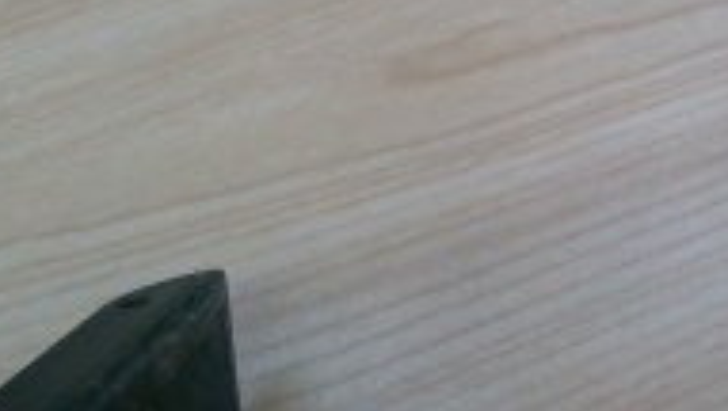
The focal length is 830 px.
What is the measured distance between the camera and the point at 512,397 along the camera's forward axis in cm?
10.3

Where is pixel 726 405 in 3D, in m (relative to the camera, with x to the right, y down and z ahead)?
(0.046, 0.025, 0.097)

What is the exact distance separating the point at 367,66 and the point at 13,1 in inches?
2.38

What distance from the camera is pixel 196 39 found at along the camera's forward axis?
14.2 centimetres

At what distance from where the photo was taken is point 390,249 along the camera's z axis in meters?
0.12

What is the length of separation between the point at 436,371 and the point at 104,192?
0.183 ft

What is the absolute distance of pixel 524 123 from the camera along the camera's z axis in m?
0.12

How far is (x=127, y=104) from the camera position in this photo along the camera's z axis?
13.6cm

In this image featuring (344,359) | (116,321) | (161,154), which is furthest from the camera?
(161,154)

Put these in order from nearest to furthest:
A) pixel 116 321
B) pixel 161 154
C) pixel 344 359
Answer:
pixel 116 321, pixel 344 359, pixel 161 154

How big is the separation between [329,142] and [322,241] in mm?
17

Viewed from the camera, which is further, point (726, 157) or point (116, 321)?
point (726, 157)

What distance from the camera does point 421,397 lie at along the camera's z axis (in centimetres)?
10.5

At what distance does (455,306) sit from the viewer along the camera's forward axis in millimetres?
110

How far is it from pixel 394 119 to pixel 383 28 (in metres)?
0.02

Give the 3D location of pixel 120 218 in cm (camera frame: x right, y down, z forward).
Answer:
(-3.4, 0.2, 12.6)

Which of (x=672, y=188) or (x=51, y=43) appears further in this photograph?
(x=51, y=43)

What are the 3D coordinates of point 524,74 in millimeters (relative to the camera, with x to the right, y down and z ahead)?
(25, -20, 129)

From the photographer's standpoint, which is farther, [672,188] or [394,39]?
[394,39]

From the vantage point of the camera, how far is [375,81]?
13.2cm

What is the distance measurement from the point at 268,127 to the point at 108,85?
2.7 cm

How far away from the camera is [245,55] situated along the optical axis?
0.14 m
